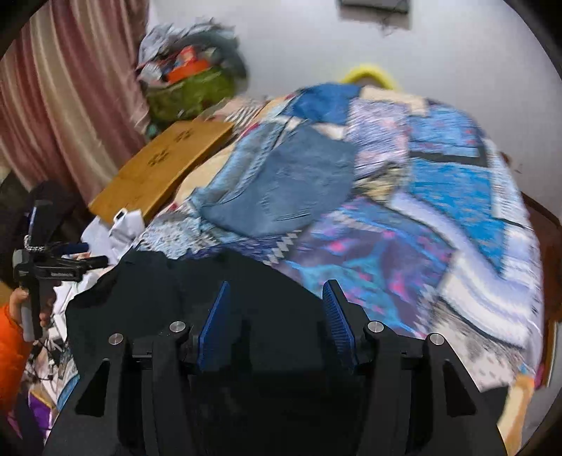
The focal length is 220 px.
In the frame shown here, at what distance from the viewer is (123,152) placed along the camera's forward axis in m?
1.216

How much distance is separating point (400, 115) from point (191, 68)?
4.184ft

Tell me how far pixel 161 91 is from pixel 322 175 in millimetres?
1464

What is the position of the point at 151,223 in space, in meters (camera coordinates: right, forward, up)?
(-0.246, 0.384, 0.019)

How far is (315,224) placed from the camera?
276 mm

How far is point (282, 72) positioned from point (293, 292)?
5.037 ft

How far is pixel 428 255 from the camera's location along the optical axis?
0.730 ft

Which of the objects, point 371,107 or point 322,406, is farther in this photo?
point 371,107

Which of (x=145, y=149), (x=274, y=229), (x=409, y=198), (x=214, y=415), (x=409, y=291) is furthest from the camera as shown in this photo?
(x=145, y=149)

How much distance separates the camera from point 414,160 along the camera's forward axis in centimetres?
39.3

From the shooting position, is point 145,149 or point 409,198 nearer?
point 409,198

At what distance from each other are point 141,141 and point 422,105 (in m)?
1.708

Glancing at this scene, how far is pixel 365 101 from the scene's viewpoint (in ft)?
1.660

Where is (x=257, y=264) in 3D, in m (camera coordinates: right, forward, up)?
(-0.019, 0.228, -0.034)

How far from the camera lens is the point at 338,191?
1.220ft

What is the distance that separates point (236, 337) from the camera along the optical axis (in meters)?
0.169

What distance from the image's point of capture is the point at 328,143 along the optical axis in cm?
45.8
